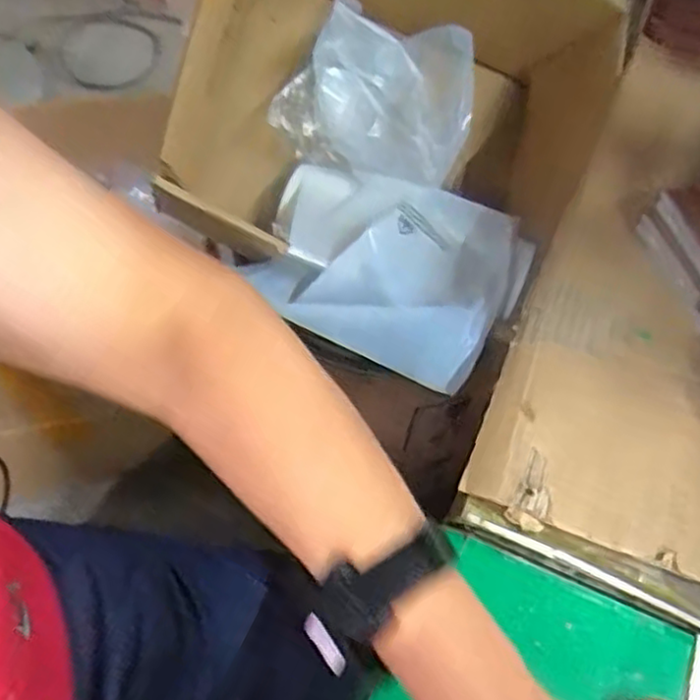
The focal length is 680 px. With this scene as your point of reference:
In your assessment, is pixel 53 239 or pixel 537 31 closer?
pixel 53 239

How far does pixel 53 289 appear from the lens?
27.8 cm

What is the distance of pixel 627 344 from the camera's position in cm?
48.1

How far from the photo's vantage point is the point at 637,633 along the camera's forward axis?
1.253ft

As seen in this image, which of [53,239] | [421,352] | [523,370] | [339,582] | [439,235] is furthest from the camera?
[439,235]

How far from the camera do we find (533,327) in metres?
0.492

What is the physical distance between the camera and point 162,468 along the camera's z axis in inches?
38.85

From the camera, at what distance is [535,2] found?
680 millimetres

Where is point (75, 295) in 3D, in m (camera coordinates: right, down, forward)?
(-0.114, -0.023, 0.281)

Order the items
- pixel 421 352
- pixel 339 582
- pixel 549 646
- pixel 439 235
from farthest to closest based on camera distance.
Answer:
pixel 439 235
pixel 421 352
pixel 549 646
pixel 339 582

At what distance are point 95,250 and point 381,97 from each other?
0.496 meters

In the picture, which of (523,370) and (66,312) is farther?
(523,370)

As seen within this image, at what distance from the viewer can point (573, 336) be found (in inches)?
19.05

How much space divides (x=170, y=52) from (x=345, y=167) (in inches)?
44.15

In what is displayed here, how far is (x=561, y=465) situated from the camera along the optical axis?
0.429 m

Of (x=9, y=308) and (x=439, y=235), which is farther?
(x=439, y=235)

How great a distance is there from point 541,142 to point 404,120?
0.781 ft

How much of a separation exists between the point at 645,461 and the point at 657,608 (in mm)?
88

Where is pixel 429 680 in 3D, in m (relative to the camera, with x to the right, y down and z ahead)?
(0.033, 0.138, 0.286)

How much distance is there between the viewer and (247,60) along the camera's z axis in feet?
2.348

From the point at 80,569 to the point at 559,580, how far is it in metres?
0.316

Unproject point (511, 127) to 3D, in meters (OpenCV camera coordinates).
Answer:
(0.207, -0.286, 0.874)

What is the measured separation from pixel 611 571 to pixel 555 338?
0.530 ft
